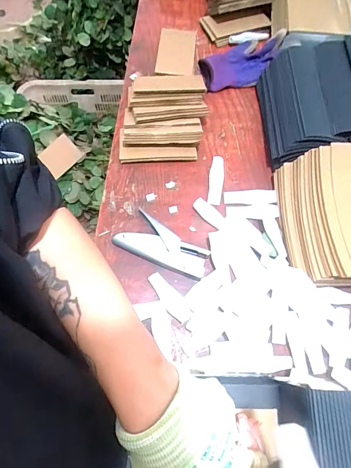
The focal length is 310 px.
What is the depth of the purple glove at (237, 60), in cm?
63.9
